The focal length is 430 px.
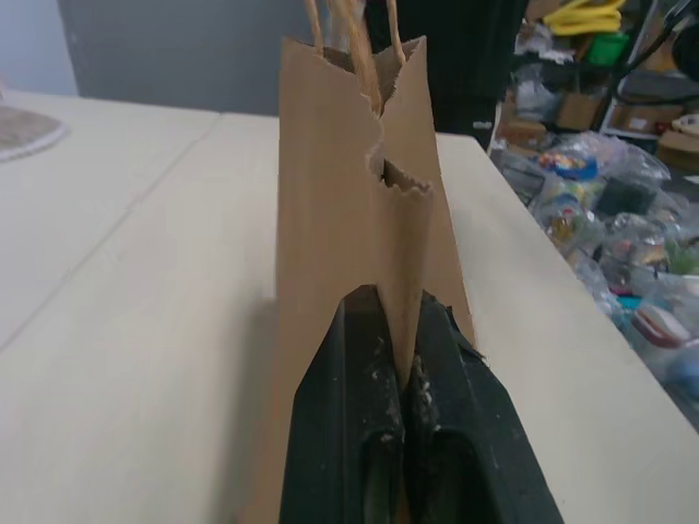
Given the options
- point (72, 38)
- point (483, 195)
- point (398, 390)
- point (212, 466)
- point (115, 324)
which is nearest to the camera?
point (398, 390)

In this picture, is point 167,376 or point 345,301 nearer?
point 345,301

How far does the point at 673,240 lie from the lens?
1.24 m

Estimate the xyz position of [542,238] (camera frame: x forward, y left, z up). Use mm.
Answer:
(413, -185, 25)

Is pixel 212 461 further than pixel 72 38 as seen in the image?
No

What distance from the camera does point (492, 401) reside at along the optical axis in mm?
61

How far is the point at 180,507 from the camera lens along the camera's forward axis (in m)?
0.18

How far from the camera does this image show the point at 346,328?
0.224ft

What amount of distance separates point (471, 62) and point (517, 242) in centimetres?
62.6

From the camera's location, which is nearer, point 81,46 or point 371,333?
point 371,333

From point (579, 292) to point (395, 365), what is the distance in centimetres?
33.3

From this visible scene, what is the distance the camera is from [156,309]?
10.81 inches

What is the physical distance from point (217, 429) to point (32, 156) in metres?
0.41

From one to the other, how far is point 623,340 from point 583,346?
35mm

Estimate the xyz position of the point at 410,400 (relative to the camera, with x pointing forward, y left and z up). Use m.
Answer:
(0.061, -0.009, -0.019)

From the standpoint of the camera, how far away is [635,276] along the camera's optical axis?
1198mm

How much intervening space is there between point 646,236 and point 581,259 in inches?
7.69

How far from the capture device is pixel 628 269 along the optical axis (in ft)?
3.97

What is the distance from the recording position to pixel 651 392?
26.3 centimetres

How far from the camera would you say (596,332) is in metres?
0.31

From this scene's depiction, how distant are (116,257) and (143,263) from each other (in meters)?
0.02

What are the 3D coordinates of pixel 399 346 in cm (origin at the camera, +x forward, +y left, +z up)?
(6.7, -0.8, -1.3)

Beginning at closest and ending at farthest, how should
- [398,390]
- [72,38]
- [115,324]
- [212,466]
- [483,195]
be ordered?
[398,390] < [212,466] < [115,324] < [483,195] < [72,38]
